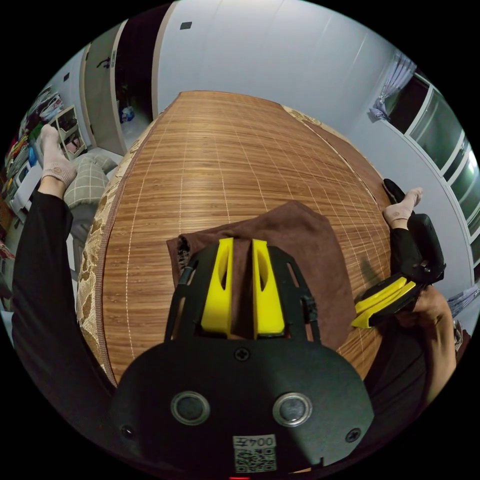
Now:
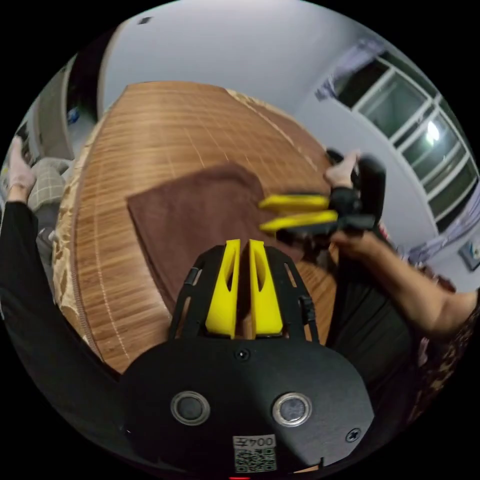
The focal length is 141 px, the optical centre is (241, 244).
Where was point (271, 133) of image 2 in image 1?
[332, 159]
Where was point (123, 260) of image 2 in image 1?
[154, 308]
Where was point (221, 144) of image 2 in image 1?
[282, 169]
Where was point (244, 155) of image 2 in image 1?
[307, 186]
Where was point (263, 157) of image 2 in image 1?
[326, 189]
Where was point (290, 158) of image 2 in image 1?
[352, 192]
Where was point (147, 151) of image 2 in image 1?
[198, 170]
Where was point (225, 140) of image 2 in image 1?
[287, 165]
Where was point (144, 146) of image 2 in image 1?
[194, 163]
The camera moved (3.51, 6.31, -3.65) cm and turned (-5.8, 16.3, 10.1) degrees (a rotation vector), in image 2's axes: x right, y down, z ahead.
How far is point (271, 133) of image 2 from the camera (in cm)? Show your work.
In image 1: (332, 159)
Lens distortion: too large to triangulate
Estimated depth ~ 57.5 cm
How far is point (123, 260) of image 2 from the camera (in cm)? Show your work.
In image 1: (154, 308)
Lens distortion: too large to triangulate
Estimated depth ~ 15.3 cm
